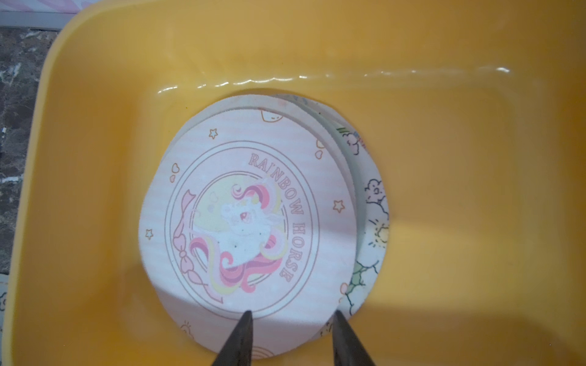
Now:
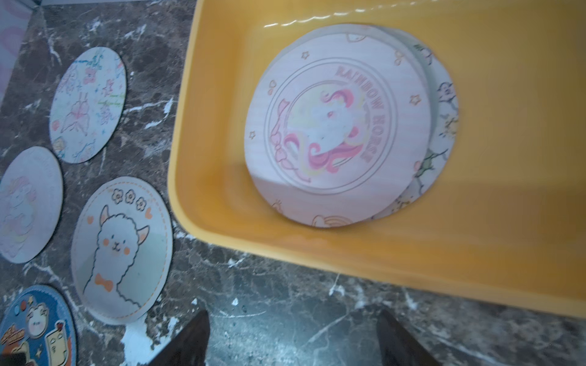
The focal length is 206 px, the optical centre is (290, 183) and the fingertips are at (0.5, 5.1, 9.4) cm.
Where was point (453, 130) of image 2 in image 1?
[383, 238]
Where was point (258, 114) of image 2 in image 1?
[157, 207]
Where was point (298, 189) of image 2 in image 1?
[208, 310]
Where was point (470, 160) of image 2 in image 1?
[402, 273]
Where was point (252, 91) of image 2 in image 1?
[151, 175]
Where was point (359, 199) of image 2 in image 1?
[280, 328]
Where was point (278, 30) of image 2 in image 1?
[184, 94]
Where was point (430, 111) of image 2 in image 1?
[356, 220]
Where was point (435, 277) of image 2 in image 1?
out of view
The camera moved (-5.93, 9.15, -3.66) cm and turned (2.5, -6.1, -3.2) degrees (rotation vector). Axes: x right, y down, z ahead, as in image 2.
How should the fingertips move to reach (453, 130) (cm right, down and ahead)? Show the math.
In image 1: (383, 238)
Lens distortion: small
With the camera's turn undone = (383, 238) rotated by (-2.5, 6.1, 3.2) degrees = (409, 257)
Parallax in y = 257 - 130 = 127 px
Pixels from centre = 257 - 183 = 74 px
Depth = (focal length · move down - pixels from centre · move ahead) / parallax = (206 · 9.15 - 74 · (-3.66)) / 127 = (1884.9 - (-270.84)) / 127 = 2155.74 / 127 = 17.0 cm
Right of the camera ≈ 13.5 cm
Down from the camera ≈ -4.1 cm
From the fingertips = (right, down, depth) - fingertips = (13.5, -4.1, 17.0) - (0.5, 5.1, 9.4) = (13.0, -9.2, 7.6) cm
Between the fingers? no
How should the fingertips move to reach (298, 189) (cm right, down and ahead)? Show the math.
In image 1: (208, 310)
Lens distortion: small
With the camera's turn undone = (208, 310) rotated by (-2.5, 6.1, 3.2) degrees = (224, 313)
Parallax in y = 313 - 189 = 124 px
Pixels from centre = 313 - 183 = 130 px
Depth = (focal length · move down - pixels from centre · move ahead) / parallax = (206 · 9.15 - 130 · (-3.66)) / 124 = (1884.9 - (-475.8)) / 124 = 2360.7 / 124 = 19.0 cm
Right of the camera = (x - centre x) · depth / focal length = (298 - 290) · 19.0 / 206 = 0.7 cm
Down from the camera = (y - centre y) · depth / focal length = (189 - 183) · 19.0 / 206 = 0.6 cm
From the fingertips = (right, down, depth) - fingertips = (0.7, 0.6, 19.0) - (0.5, 5.1, 9.4) = (0.2, -4.5, 9.6) cm
Between the fingers? no
